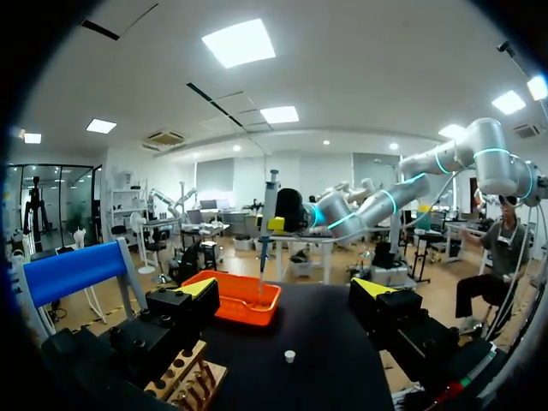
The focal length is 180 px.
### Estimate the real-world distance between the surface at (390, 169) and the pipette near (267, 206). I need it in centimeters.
~557 cm

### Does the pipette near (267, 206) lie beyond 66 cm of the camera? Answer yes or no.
no

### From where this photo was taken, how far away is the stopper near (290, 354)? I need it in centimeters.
~30 cm

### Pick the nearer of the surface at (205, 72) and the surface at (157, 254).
the surface at (205, 72)

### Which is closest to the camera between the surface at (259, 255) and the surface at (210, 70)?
the surface at (210, 70)

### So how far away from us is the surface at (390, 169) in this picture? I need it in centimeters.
~468 cm

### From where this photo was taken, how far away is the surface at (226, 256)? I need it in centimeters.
~337 cm

